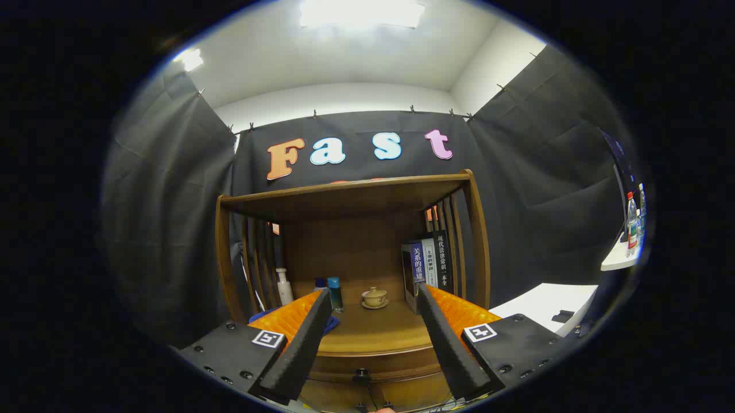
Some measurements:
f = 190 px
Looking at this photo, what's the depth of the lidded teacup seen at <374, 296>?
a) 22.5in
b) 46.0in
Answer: a)
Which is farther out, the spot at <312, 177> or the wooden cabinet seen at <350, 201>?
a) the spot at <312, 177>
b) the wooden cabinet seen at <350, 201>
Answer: a)
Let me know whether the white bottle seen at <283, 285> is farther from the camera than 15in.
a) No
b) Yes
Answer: b)
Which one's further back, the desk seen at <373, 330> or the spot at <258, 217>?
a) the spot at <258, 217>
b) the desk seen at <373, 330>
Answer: a)
